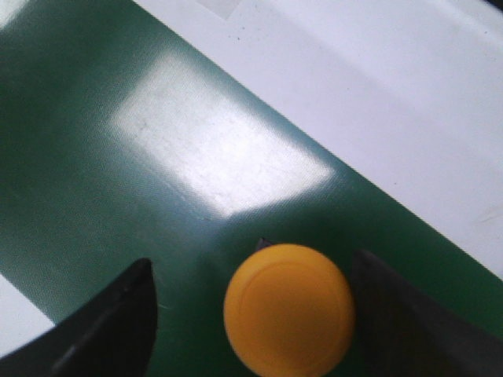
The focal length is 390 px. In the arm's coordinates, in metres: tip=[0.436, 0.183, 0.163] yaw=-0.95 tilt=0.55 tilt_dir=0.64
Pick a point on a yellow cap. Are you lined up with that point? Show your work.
Yellow cap: pixel (289, 309)
Going straight down, the gripper lands at: (258, 285)
Error right in the image ≈ 0.008 m
Error up in the image ≈ -0.006 m
Image right, in the arm's axes = (cos(yaw), sin(yaw)) = (cos(-0.95), sin(-0.95)) = (0.582, -0.813)
Image up, in the arm's axes = (-sin(yaw), cos(yaw)) = (0.813, 0.582)
Move = error right × image right + error up × image up = 0.008 × (0.582, -0.813) + (-0.006) × (0.813, 0.582) = (0.000, -0.010) m
Target = tip + move = (0.436, 0.183) + (0.000, -0.010) = (0.436, 0.173) m
Distance to move = √(0.000² + (-0.010)²) = 0.010 m
Lined up (within 0.02 m)? 0.010 < 0.02, so yes
